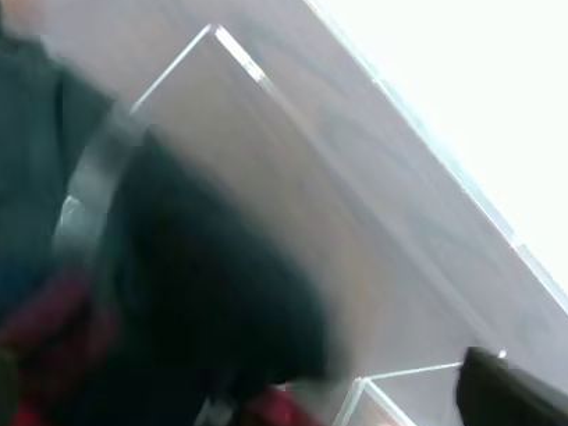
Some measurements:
further back: the point at column 508, row 81 or the point at column 67, row 29:
The point at column 508, row 81.
viewer distance to the point at column 540, row 326:
44.2 cm.
the point at column 469, row 404 observed depth:
9.4 cm.
depth difference (the point at column 446, row 167 farther than the point at column 429, row 305):
7.3 cm.
the point at column 14, row 103 depth:
20.2 cm.
est. distance the point at column 14, row 103 to the point at column 540, row 326:
46.4 cm.
